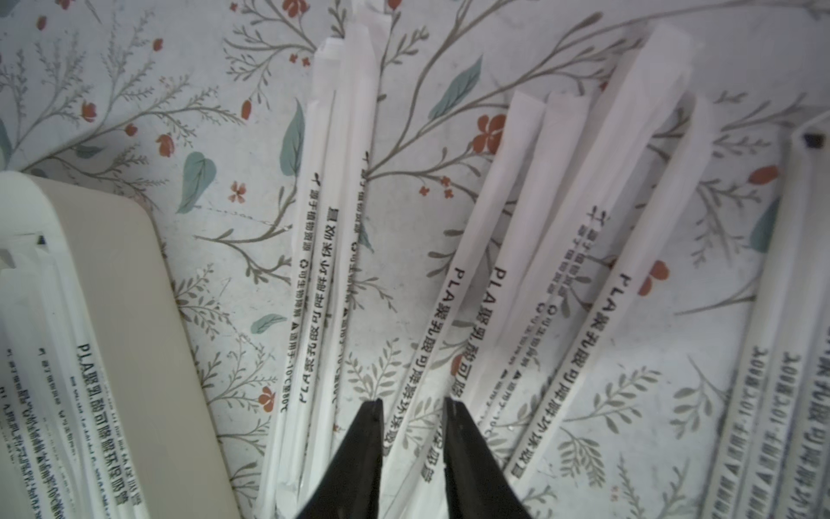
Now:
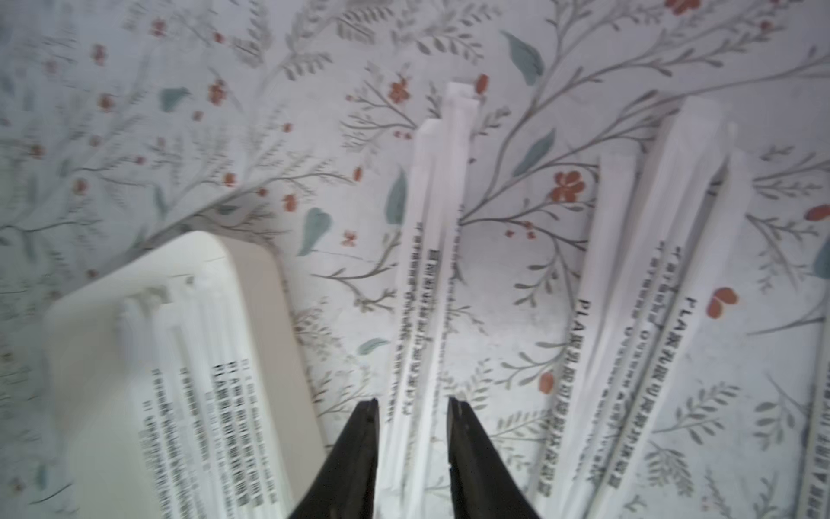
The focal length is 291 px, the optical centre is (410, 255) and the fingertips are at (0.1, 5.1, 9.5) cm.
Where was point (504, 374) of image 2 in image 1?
[414, 356]
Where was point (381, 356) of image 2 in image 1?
[276, 335]
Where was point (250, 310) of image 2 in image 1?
[81, 281]
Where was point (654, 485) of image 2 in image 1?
[566, 475]
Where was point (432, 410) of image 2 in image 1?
[332, 397]
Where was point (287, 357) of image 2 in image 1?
[170, 335]
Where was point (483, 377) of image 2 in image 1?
[391, 359]
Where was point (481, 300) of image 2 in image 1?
[391, 271]
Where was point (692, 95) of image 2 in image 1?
[650, 23]
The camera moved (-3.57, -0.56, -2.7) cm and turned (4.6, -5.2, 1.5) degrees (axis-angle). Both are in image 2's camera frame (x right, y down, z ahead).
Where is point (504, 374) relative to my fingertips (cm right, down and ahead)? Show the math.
Match in image 1: (414, 356)
Lens distortion: small
Without the rotation = (414, 356) rotated by (-4.6, 5.2, -1.5) degrees = (444, 383)
Disparity in x = 444 - 504 = -60 px
Pixels from centre = 444 - 410 = 34 px
Depth = (focal length * move right - pixels from centre * move ahead) / disparity = (291 * (-3.57) - 34 * (-2.7)) / (-60) = (-1038.87 - (-91.8)) / (-60) = -947.07 / (-60) = 15.8 cm
Right of the camera ≈ 5.1 cm
Down from the camera ≈ 6.0 cm
Offset = (right, down, depth) - fingertips = (5.1, 6.0, 15.8) - (0.1, 5.1, 9.5) = (5.0, 0.9, 6.3) cm
Between the fingers? no
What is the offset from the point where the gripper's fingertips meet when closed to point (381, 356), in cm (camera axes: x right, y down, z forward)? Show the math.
Match in image 1: (276, 335)
Lens distortion: small
Without the rotation = (276, 335) rotated by (-4.6, 5.2, -1.5) degrees = (306, 360)
Disparity in x = 306 - 381 = -75 px
Pixels from centre = 306 - 410 = -104 px
Depth = (focal length * move right - pixels from centre * move ahead) / disparity = (291 * (-3.57) - (-104) * (-2.7)) / (-75) = (-1038.87 - 280.8) / (-75) = -1319.67 / (-75) = 17.6 cm
Right of the camera ≈ -1.8 cm
Down from the camera ≈ 5.7 cm
Offset = (right, down, depth) - fingertips = (-1.8, 5.7, 17.6) - (0.1, 5.1, 9.5) = (-1.9, 0.6, 8.1) cm
Between the fingers? no
